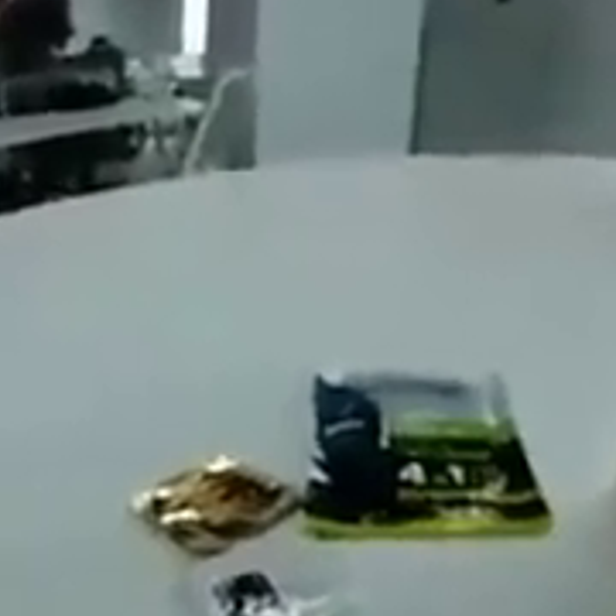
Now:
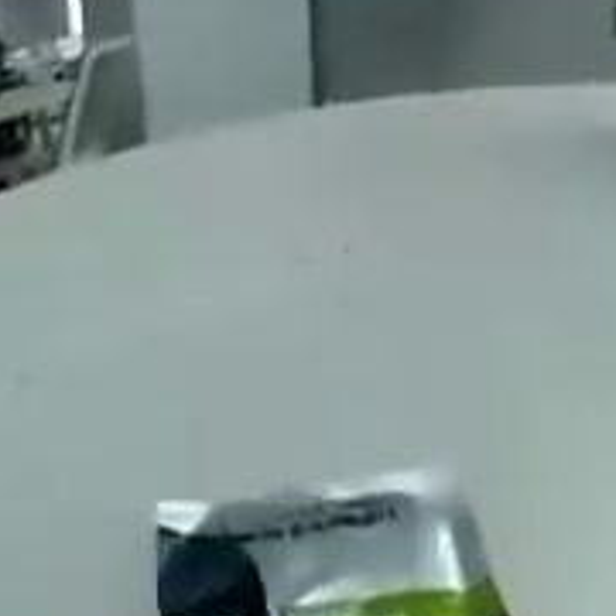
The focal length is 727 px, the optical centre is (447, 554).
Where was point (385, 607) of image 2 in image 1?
[448, 425]
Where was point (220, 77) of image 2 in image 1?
[328, 116]
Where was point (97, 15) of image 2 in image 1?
[221, 40]
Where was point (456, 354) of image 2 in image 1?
[510, 324]
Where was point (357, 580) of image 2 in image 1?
[434, 413]
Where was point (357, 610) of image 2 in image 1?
[432, 425]
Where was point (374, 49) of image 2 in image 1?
[474, 107]
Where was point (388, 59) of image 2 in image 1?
[483, 121]
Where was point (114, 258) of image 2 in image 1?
[265, 240]
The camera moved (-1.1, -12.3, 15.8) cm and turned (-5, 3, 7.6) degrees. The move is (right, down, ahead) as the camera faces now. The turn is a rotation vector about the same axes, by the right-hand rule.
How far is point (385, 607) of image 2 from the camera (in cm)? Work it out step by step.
Match in image 1: (448, 425)
Lens distortion: small
With the camera's turn undone = (448, 425) rotated by (5, -3, -7.6) degrees = (388, 362)
Parallax in y = 362 − 607 = -245 px
Pixels from centre = 362 − 554 = -192 px
Depth = (focal length × move down − pixels from centre × move ahead) ÷ parallax = (727 × (-12.3) − (-192) × 15.8) ÷ (-245) = (-8942.1 − (-3033.6)) ÷ (-245) = -5908.5 ÷ (-245) = 24.1 cm
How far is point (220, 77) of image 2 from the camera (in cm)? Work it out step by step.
Match in image 1: (328, 116)
Lens distortion: too large to triangulate
Estimated depth ≈ 218.2 cm
